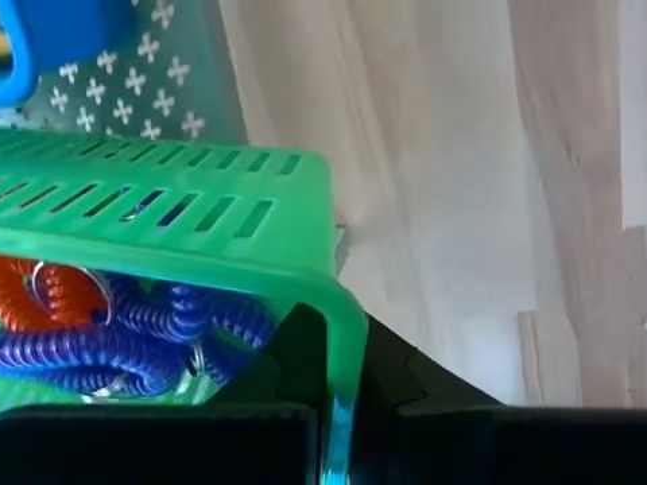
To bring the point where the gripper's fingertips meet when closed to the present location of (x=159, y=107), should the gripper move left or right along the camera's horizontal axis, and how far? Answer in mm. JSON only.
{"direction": "left", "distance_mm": 50}

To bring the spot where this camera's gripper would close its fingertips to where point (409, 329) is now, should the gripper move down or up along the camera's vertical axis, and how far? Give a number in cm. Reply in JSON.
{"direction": "down", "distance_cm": 3.9}

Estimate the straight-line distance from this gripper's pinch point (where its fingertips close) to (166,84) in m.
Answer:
0.08

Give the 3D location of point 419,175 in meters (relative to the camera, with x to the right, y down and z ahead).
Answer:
(0.055, -0.039, 0.258)

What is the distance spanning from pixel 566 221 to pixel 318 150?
14.4cm

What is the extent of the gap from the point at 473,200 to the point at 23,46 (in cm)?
23.0

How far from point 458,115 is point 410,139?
0.091 ft

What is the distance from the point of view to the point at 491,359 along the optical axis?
0.975 ft

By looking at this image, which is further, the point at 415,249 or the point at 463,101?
the point at 415,249

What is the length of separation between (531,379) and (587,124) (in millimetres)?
163

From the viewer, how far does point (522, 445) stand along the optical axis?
37 mm

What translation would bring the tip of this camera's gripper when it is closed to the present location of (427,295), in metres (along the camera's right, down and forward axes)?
(0.067, 0.014, 0.179)

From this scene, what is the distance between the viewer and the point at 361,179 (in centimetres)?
26.7

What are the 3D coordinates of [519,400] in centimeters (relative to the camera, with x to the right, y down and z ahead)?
(13.1, 10.7, 30.5)

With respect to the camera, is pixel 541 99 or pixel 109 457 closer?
pixel 109 457

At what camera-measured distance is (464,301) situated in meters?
0.28

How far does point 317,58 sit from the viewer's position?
0.802ft

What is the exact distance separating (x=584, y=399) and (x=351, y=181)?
0.21 metres

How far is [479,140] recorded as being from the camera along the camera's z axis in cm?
24.4

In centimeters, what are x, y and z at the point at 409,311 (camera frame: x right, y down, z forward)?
(5.6, 4.6, 29.7)

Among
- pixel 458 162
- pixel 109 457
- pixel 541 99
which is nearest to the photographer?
pixel 109 457

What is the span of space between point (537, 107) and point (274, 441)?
242mm

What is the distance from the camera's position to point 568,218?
25.1 cm

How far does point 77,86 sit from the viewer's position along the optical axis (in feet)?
0.44

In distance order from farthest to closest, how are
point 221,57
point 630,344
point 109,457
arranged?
point 630,344, point 221,57, point 109,457

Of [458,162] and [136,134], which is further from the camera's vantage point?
[458,162]

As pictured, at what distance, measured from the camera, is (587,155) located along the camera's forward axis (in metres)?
0.24
